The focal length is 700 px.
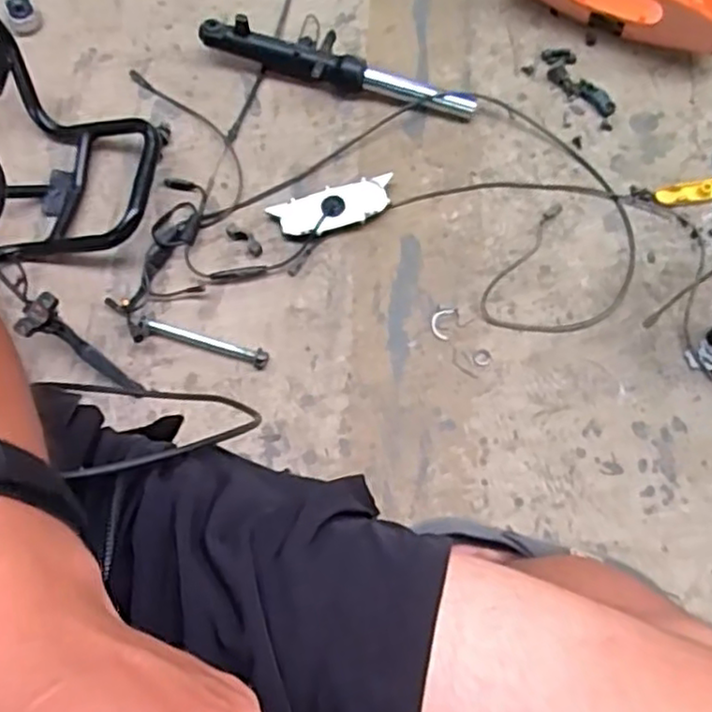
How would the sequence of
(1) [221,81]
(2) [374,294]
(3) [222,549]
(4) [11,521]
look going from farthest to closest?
(1) [221,81] > (2) [374,294] > (3) [222,549] > (4) [11,521]

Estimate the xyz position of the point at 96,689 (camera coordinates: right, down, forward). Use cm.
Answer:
(-7.2, 9.3, 20.0)

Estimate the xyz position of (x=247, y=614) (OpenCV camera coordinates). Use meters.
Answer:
(-0.046, 0.110, 0.303)

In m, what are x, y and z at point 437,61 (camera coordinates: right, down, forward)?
(0.105, -0.381, 0.889)

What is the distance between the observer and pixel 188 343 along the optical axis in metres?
0.782

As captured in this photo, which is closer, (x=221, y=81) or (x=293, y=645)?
(x=293, y=645)

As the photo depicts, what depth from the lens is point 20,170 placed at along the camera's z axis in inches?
32.85

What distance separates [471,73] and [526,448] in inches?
19.12

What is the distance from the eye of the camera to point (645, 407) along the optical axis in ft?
2.452

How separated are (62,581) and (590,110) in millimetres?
827

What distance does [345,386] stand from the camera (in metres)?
0.771

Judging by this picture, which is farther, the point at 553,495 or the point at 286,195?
the point at 286,195

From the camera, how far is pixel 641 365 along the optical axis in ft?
2.498

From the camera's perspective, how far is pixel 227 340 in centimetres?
78.4

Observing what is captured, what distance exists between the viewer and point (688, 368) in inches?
29.71

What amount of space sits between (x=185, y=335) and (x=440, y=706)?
577mm

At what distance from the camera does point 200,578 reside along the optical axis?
0.324 metres

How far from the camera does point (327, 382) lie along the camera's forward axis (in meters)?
0.773

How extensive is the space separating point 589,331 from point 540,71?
35.0 cm

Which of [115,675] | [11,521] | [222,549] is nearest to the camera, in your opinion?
[115,675]

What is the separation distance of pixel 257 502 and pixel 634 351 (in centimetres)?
55.1

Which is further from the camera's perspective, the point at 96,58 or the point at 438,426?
the point at 96,58

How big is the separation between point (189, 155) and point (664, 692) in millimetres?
765
